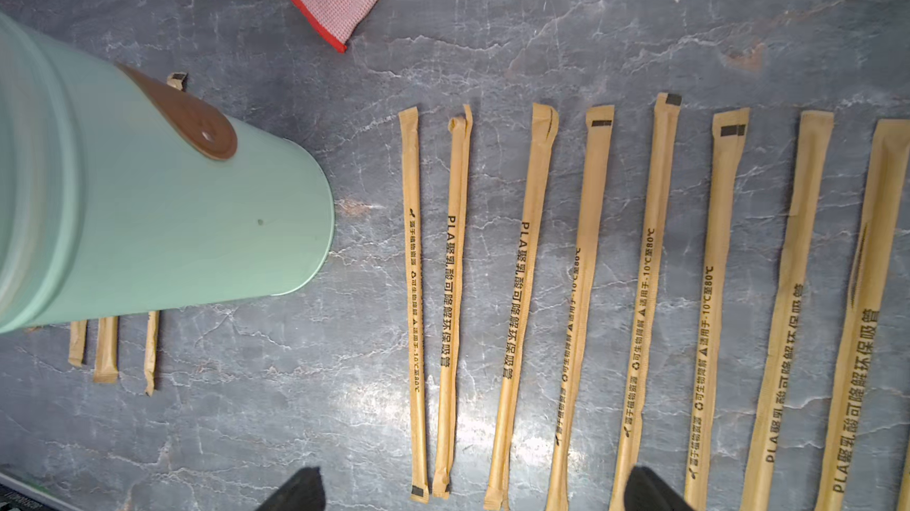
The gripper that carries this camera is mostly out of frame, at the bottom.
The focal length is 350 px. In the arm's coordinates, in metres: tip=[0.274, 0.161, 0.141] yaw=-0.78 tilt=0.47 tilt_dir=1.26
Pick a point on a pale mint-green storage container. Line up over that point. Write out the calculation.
Pale mint-green storage container: at (112, 223)
Spot straight below the gripper: (518, 370)
Gap right in the picture ≈ -0.130 m
Gap up in the picture ≈ 0.071 m
Picture right, in the arm's axes = (cos(yaw), sin(yaw)) = (cos(-0.78), sin(-0.78)) = (0.711, -0.703)
Picture up, in the arm's axes = (-sin(yaw), cos(yaw)) = (0.703, 0.711)
Move = gap right * picture right + gap up * picture up = -0.130 * (0.711, -0.703) + 0.071 * (0.703, 0.711) = (-0.043, 0.142) m
Target = tip + move = (0.274, 0.161) + (-0.043, 0.142) = (0.231, 0.303) m
Distance to move = sqrt((-0.043)^2 + 0.142^2) = 0.148 m
Lined up before the move (within 0.02 m)? 0.148 >= 0.02, so no
